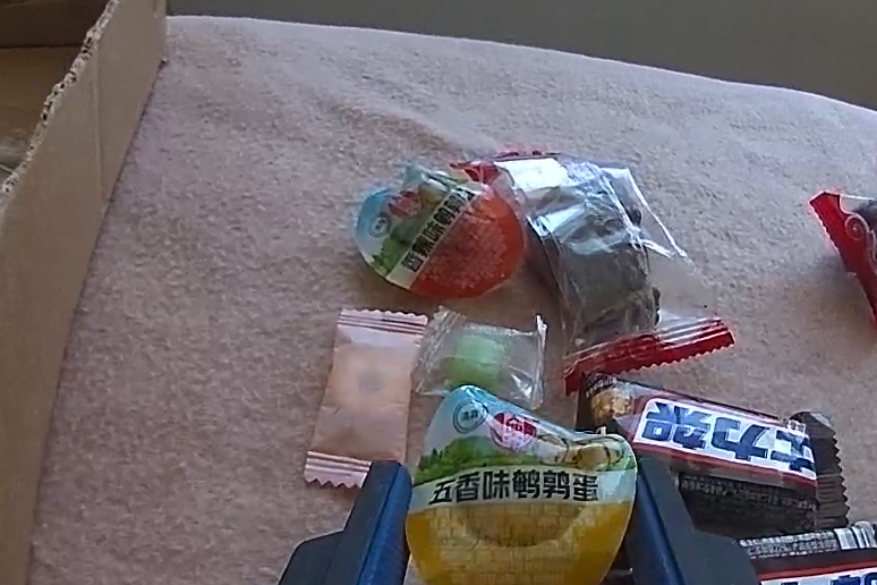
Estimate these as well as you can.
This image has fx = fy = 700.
- Scanning upward from the bottom edge of the image, which of the snack packet at 437,234 or the pale orange candy sachet at 364,398 do you hit first?
a: the pale orange candy sachet b: the snack packet
- a
- Measuring in pixels up from the bottom edge of the photo, is the snack packet at 437,234 at a lesser height than the pale orange candy sachet at 364,398?
a: yes b: no
- b
